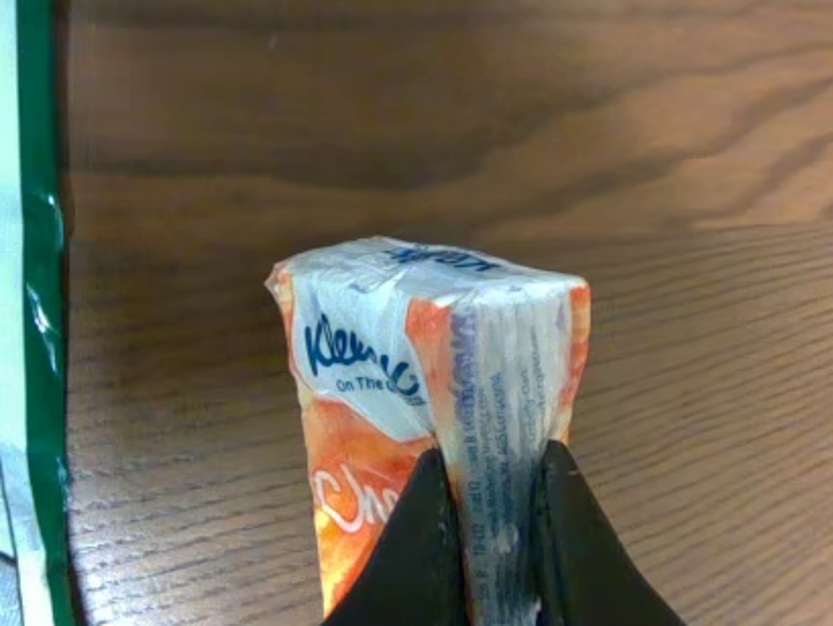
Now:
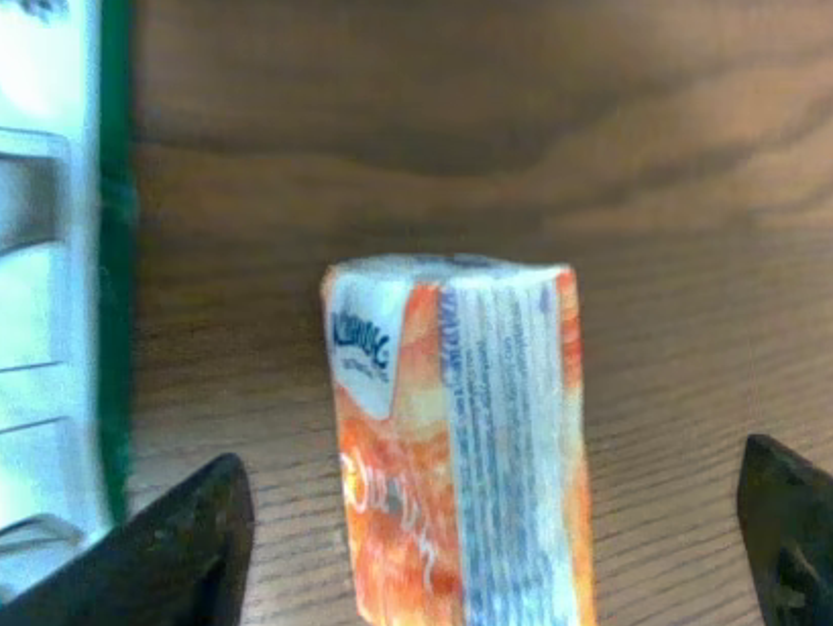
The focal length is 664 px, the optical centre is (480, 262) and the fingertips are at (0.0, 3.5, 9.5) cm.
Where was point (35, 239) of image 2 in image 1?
out of view
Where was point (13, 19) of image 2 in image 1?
out of view
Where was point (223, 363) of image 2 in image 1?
[161, 382]
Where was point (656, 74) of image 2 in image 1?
[586, 87]
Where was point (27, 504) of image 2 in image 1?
out of view
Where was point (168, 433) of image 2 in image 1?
[103, 453]
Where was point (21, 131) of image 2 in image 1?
out of view
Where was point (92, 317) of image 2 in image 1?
[21, 341]
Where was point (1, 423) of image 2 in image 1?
out of view
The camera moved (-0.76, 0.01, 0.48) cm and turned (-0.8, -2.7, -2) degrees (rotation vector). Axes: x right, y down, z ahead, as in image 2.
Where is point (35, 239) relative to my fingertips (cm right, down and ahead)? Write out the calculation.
Same point in image 1: out of view, so can't triangulate
Estimated depth ~ 10.3 cm
Right of the camera = (x - centre x) * depth / focal length = (35 - 480) * 10.3 / 664 = -6.9 cm
Down from the camera = (y - centre y) * depth / focal length = (239 - 262) * 10.3 / 664 = -0.4 cm
Offset = (right, down, depth) - fingertips = (-6.9, -0.4, 10.3) - (0.0, 3.5, 9.5) = (-6.9, -3.9, 0.8) cm
Would the fingertips close on that exact spot? no
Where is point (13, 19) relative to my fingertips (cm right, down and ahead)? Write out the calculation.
Same point in image 1: out of view, so can't triangulate
Estimated depth ~ 10.0 cm
Right of the camera = (x - centre x) * depth / focal length = (13 - 480) * 10.0 / 664 = -7.0 cm
Down from the camera = (y - centre y) * depth / focal length = (19 - 262) * 10.0 / 664 = -3.7 cm
Offset = (right, down, depth) - fingertips = (-7.0, -3.7, 10.0) - (0.0, 3.5, 9.5) = (-7.0, -7.2, 0.5) cm
Would the fingertips close on that exact spot? no
